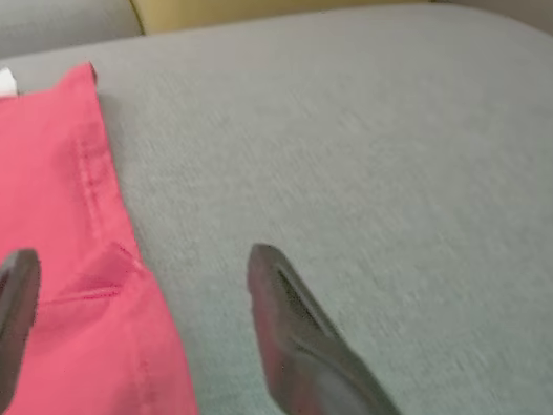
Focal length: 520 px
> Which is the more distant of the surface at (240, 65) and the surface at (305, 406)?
the surface at (240, 65)
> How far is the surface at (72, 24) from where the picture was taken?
around 0.532 m
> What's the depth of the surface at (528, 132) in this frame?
around 0.323 m
